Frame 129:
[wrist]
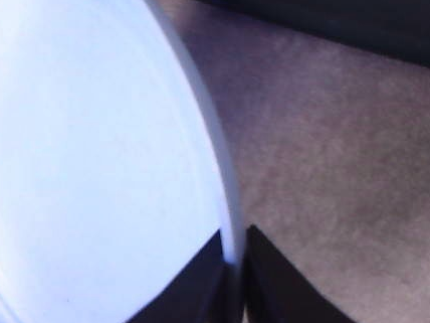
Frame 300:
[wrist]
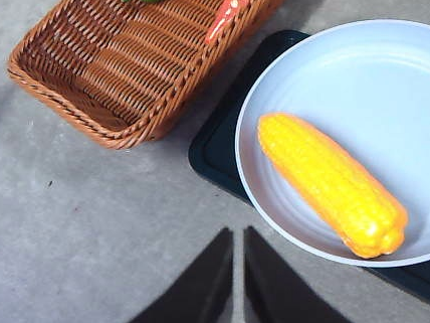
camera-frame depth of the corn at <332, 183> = 11.6 inches.
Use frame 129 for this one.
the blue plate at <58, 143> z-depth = 6.5 inches.
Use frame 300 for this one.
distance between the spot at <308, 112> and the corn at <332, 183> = 3.6 inches.
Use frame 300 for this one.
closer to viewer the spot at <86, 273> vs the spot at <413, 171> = The spot at <413, 171>.
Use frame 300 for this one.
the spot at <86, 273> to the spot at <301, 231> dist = 7.0 inches.
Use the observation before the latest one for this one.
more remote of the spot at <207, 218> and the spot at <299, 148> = The spot at <299, 148>.
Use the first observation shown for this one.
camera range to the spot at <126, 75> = 5.2 inches.
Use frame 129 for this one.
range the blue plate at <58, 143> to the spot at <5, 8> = 2.0 inches.
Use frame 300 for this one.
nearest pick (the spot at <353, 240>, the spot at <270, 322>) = The spot at <270, 322>.
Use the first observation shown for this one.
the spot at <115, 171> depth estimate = 5.8 inches.
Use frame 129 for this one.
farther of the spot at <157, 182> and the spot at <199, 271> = The spot at <157, 182>.
